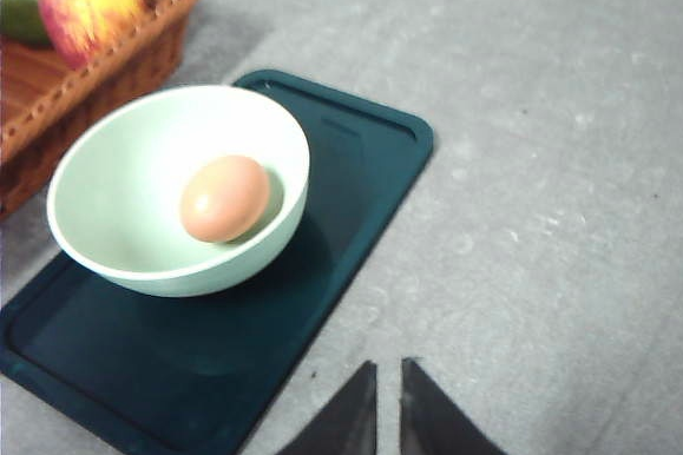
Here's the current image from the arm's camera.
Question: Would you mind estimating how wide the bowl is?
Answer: 129 millimetres

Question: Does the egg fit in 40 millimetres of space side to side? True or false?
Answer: false

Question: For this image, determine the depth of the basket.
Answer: 312 millimetres

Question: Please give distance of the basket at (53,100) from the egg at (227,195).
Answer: 128 millimetres

